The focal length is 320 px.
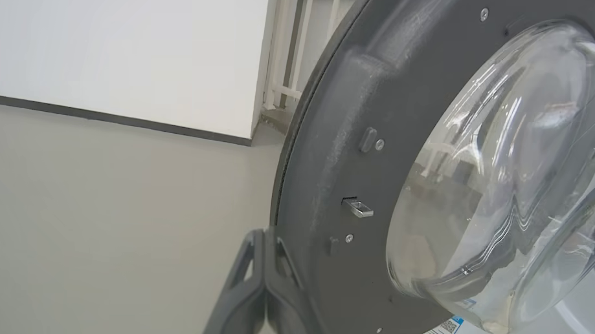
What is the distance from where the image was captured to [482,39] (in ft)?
0.71

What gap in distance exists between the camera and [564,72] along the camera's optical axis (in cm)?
23.8

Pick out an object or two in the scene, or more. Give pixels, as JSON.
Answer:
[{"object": "thin dark grey skirting strip", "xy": [68, 112]}, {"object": "plain white wall", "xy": [87, 28]}]

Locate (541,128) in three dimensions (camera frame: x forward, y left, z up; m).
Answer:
(0.238, -0.175, 0.027)

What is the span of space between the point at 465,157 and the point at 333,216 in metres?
0.10

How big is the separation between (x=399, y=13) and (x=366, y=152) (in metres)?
0.09

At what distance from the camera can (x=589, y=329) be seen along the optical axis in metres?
0.48

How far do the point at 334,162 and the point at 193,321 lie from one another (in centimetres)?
58.3

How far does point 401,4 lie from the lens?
0.20 metres

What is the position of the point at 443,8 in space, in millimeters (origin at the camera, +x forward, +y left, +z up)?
(195, -85, 93)

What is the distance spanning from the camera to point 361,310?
0.26 m

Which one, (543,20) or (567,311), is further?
(567,311)

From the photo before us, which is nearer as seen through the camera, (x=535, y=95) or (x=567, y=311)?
(x=535, y=95)

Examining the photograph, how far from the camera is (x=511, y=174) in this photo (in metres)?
0.24

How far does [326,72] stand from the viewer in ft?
0.66

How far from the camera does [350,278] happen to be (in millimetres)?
234

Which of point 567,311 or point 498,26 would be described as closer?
point 498,26

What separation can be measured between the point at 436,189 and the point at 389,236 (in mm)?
49
